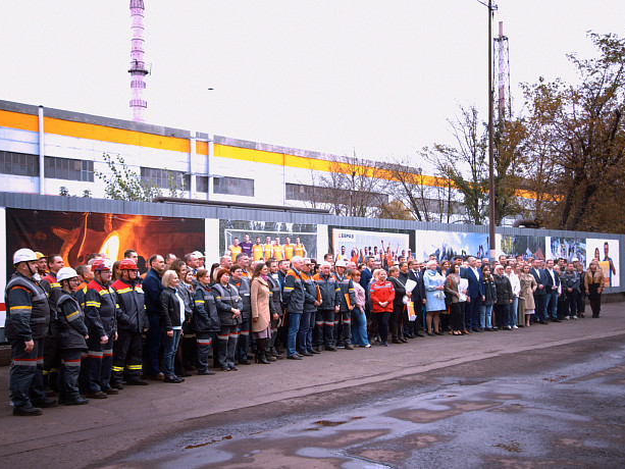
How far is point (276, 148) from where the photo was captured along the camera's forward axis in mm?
50226

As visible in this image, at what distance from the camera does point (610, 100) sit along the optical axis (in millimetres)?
36802

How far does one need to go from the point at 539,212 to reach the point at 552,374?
34.0 meters

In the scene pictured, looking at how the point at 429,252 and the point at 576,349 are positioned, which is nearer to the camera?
the point at 576,349

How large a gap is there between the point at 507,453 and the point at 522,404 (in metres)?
2.26

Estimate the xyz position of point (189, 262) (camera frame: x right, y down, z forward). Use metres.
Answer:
(-2.43, 0.55, 12.33)

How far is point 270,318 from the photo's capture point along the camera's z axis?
497 inches

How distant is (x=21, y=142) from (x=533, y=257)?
30102 mm

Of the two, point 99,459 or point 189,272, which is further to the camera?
point 189,272

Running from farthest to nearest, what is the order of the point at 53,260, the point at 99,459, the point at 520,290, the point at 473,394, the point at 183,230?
the point at 520,290
the point at 183,230
the point at 53,260
the point at 473,394
the point at 99,459

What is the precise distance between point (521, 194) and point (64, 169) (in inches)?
1215

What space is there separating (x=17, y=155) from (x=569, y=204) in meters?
34.1

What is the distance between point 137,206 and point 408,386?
8.50 meters

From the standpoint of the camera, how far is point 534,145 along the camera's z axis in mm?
37749

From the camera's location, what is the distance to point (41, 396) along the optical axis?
8548mm

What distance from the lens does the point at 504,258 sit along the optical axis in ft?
65.6

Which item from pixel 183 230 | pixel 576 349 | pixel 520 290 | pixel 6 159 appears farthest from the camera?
pixel 6 159

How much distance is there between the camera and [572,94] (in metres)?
37.2

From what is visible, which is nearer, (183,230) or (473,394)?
(473,394)

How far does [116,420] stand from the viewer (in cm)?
778

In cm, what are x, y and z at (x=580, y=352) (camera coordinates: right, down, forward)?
(546, 240, 1274)

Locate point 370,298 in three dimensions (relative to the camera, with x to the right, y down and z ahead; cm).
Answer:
(143, 156, 1537)

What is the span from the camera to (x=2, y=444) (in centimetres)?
677
